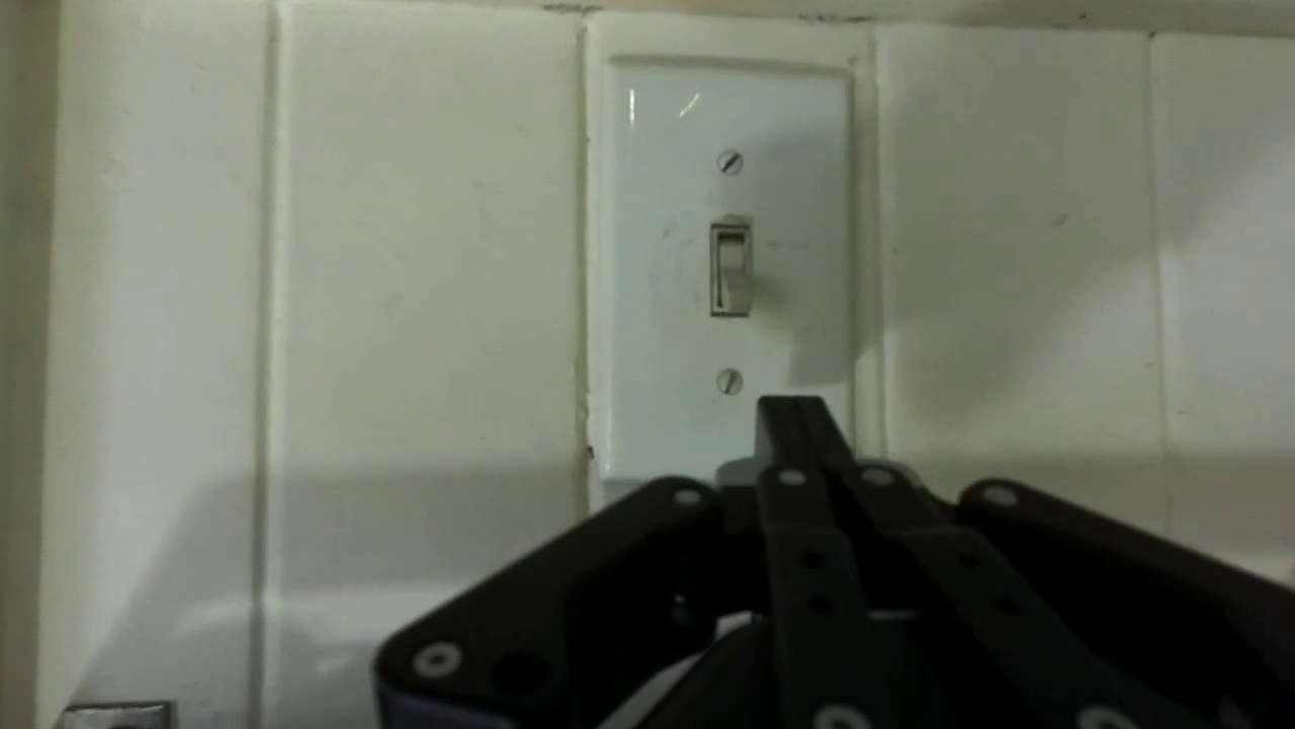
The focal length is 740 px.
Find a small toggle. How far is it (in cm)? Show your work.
Location: (736, 288)
Edge pixels: (731, 221), (731, 316)
Apparent size = 316 - 221 = 95 px
Actual size ≈ 2.6 cm
Distance from the camera = focal length · actual size / apparent size = 740 · 2.6 / 95 = 20.3 cm
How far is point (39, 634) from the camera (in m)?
0.185
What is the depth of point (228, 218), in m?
0.195
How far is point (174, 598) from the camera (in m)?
0.188
